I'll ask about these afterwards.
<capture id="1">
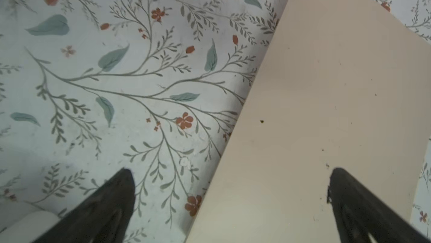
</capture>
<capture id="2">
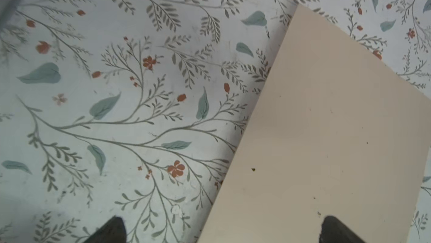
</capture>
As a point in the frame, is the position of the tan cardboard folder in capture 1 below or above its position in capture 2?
above
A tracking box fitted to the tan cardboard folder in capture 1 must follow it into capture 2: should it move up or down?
down
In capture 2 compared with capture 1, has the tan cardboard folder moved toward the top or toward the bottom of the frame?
toward the bottom
